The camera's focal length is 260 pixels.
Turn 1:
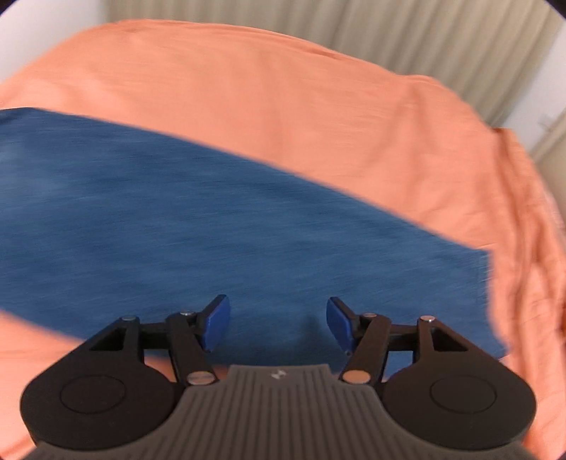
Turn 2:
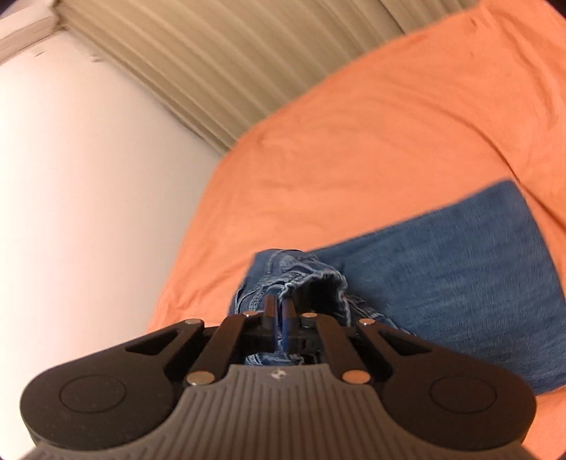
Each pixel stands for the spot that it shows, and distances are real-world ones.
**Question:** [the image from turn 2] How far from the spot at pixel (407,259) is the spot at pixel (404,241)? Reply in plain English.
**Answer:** Looks like 2.4cm.

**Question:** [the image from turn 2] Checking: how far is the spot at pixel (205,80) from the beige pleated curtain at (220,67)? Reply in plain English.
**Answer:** Looks like 12.5cm.

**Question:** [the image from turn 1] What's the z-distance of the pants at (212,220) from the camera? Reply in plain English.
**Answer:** I'd estimate 21.1cm.

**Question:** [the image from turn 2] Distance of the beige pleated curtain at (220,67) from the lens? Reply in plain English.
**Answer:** The camera is 112.3cm from the beige pleated curtain at (220,67).

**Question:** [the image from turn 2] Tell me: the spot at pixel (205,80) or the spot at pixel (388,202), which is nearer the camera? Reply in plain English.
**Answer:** The spot at pixel (388,202), by the look of it.

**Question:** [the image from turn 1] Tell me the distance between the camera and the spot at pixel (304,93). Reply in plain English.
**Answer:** Around 37.4cm.

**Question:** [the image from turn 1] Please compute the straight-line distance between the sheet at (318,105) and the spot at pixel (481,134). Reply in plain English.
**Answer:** It's about 40.8cm.

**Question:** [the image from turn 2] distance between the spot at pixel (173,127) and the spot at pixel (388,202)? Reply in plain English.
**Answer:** About 147.6cm.

